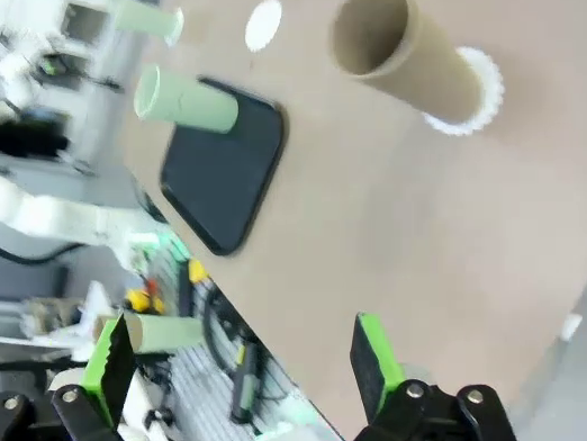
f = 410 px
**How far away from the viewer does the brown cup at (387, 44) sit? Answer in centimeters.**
32.9 centimeters

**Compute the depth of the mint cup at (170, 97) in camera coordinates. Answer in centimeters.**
59.8 centimeters

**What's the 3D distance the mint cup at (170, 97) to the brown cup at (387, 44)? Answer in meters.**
0.359 meters

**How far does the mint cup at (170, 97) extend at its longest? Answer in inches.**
7.0 inches

